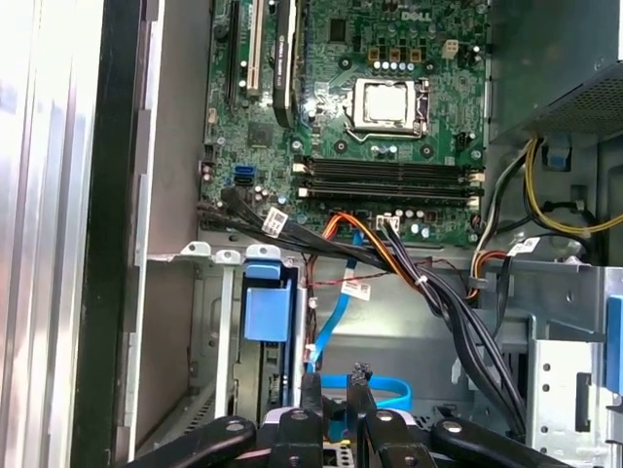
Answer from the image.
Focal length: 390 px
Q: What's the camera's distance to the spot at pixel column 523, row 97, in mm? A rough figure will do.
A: 289
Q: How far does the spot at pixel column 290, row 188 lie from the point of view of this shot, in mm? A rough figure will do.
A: 334
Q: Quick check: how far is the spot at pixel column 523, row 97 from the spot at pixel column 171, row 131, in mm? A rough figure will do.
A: 261
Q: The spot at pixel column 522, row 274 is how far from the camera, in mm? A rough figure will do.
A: 263
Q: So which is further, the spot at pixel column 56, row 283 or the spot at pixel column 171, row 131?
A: spot at pixel column 56, row 283
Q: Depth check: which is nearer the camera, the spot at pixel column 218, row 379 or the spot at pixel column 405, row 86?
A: spot at pixel column 218, row 379
